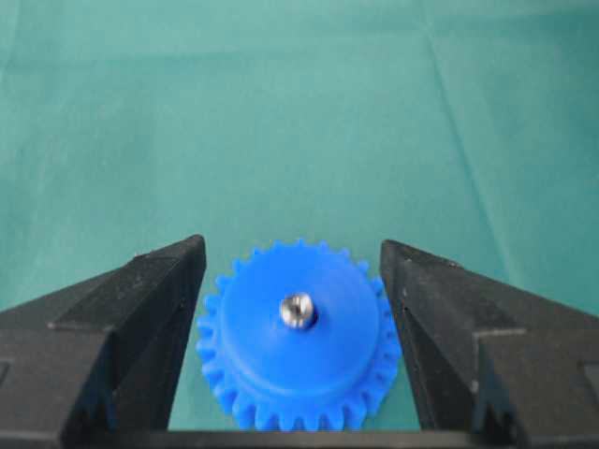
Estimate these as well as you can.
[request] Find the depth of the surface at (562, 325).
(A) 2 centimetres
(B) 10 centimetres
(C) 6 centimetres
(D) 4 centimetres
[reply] B
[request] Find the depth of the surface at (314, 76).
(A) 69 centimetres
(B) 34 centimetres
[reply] B
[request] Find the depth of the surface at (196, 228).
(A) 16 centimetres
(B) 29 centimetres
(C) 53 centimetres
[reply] B
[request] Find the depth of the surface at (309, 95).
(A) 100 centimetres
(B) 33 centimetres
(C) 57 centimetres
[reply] B
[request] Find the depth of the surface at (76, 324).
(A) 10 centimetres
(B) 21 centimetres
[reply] A
